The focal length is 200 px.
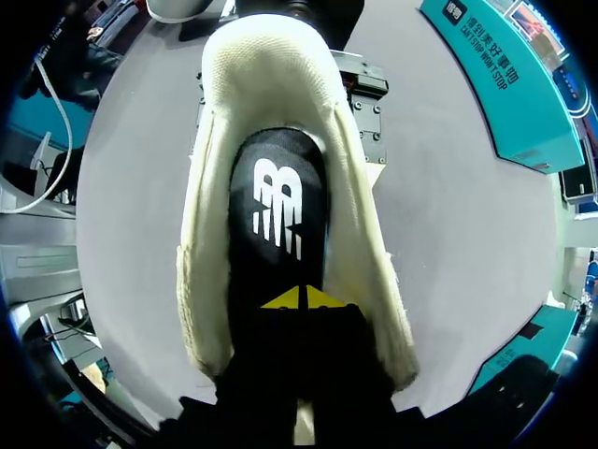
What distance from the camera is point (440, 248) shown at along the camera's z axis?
0.153 metres

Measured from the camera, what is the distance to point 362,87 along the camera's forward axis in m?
0.105

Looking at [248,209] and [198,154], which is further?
[248,209]

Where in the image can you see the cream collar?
(271, 74)

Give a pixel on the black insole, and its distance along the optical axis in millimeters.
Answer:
[276, 211], 112 millimeters

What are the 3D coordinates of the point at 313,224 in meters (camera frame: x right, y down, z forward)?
(0.006, 0.005, 0.113)

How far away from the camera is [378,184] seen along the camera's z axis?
156mm

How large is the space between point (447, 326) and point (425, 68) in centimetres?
31.3

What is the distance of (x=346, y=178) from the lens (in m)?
0.071

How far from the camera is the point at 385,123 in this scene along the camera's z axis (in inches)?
6.29

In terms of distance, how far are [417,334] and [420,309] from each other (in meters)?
0.030

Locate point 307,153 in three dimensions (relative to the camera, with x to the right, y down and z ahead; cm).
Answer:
(0.3, -3.5, 11.0)

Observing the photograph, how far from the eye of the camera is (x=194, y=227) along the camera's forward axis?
6.8 centimetres

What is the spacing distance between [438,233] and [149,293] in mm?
293

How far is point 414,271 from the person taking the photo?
15.1 centimetres

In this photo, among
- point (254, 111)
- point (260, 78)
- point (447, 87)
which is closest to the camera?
point (260, 78)

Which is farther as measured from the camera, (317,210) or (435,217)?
(435,217)

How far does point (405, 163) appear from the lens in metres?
0.157

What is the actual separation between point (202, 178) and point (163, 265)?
13.7 centimetres
